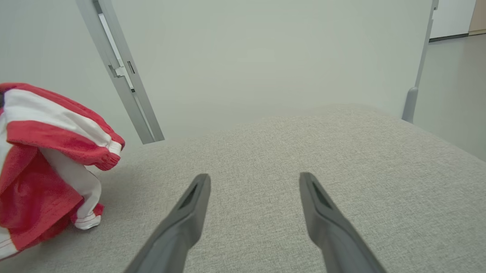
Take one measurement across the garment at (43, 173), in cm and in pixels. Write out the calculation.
True size ~ 16.5 cm
Endpoints: (10, 82), (63, 229)
Size in the image = sqrt((63 - 10)**2 + (229 - 82)**2) = 156 px
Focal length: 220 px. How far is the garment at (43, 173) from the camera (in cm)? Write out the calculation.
Distance from the camera = focal length * true size / size in the image = 220 * 16.5 / 156 = 23.3 cm
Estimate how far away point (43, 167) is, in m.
0.22
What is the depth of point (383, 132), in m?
0.35
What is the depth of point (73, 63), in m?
0.61
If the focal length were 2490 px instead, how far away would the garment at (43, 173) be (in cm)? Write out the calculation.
Distance from the camera = focal length * true size / size in the image = 2490 * 16.5 / 156 = 263.4 cm
